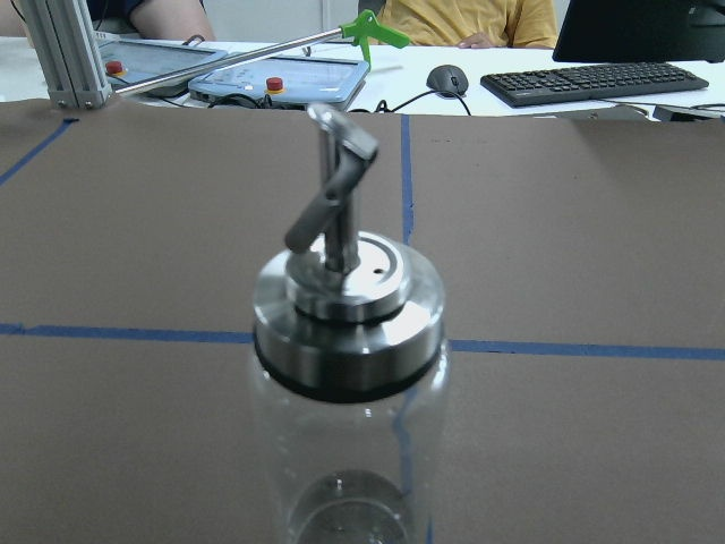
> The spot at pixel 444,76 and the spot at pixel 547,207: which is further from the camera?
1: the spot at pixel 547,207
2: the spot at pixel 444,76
2
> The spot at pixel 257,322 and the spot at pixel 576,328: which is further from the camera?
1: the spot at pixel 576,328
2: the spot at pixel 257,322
1
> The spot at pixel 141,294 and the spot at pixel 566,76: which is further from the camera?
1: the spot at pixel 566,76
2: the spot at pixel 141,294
1
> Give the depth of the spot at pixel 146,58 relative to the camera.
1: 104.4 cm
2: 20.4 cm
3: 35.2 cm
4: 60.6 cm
1
